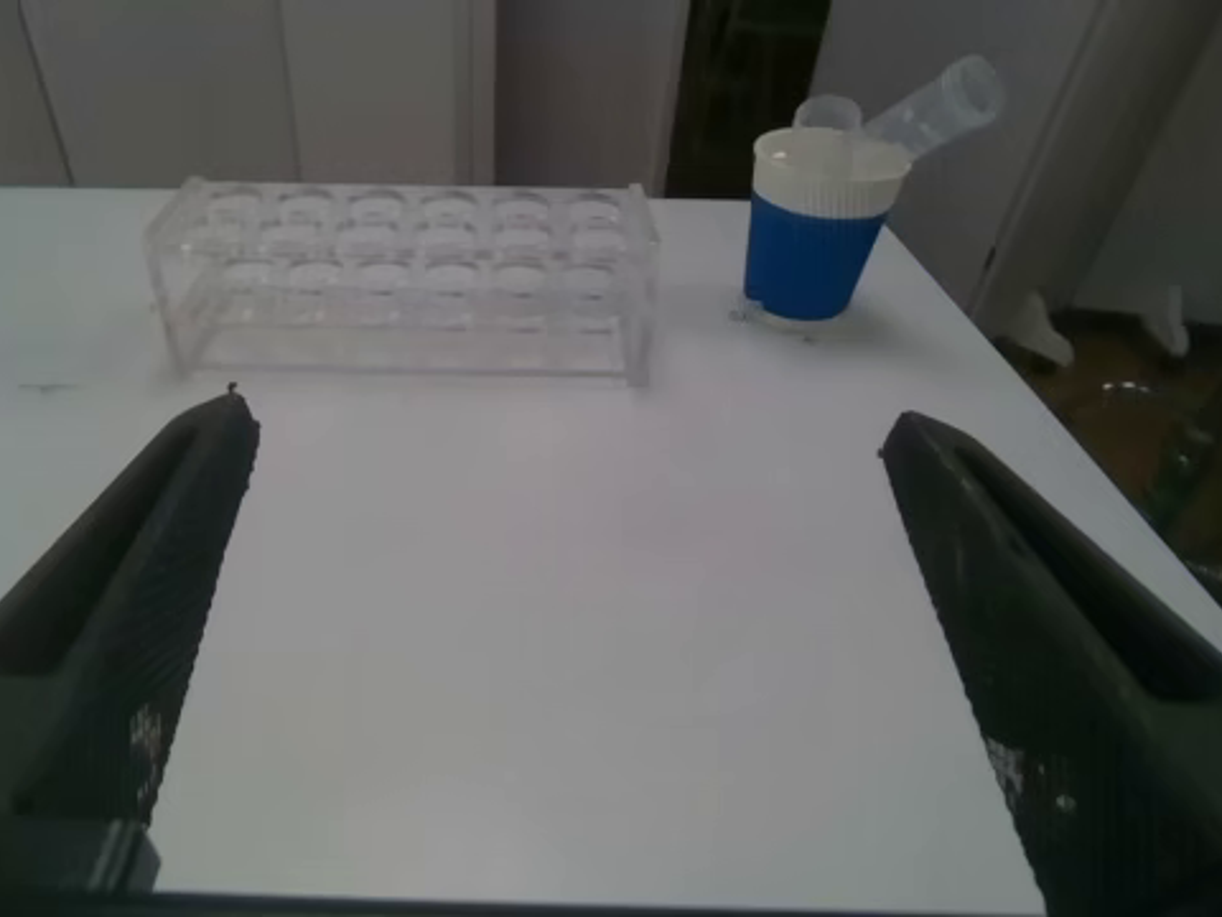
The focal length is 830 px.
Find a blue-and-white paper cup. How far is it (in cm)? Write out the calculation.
Position in the image: (826, 187)
Opposite edges: (819, 319), (834, 131)
Apparent size = √((834 - 819)² + (319 - 131)²) = 189 px
Actual size ≈ 9.7 cm
Distance from the camera = focal length × actual size / apparent size = 830 × 9.7 / 189 = 42.6 cm
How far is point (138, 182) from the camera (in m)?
1.41
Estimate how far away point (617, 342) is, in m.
0.43
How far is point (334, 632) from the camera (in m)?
0.30
